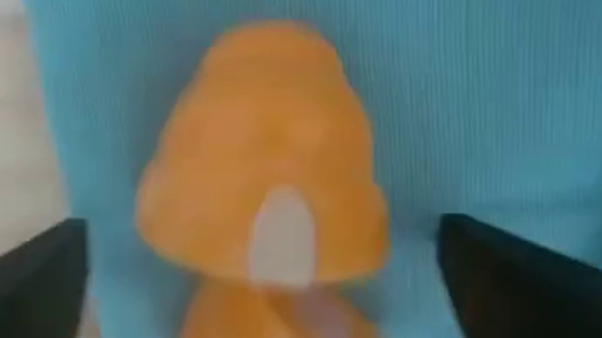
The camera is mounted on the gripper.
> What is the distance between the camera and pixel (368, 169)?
0.102 metres
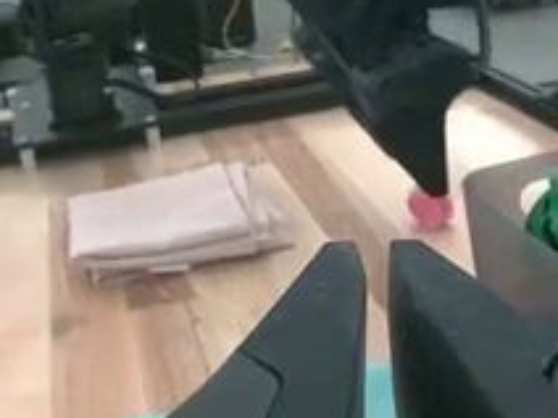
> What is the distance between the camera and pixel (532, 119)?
0.710 metres
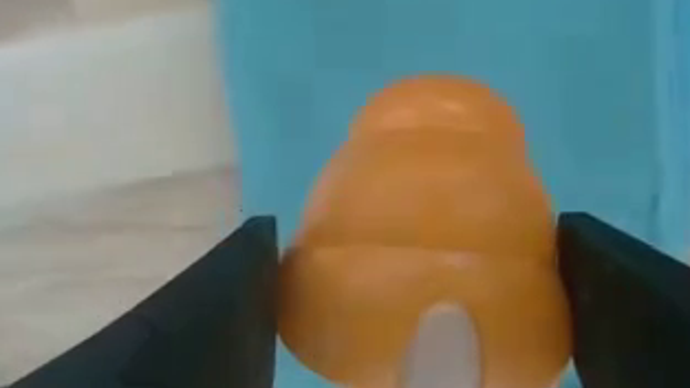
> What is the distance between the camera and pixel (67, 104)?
0.190 metres
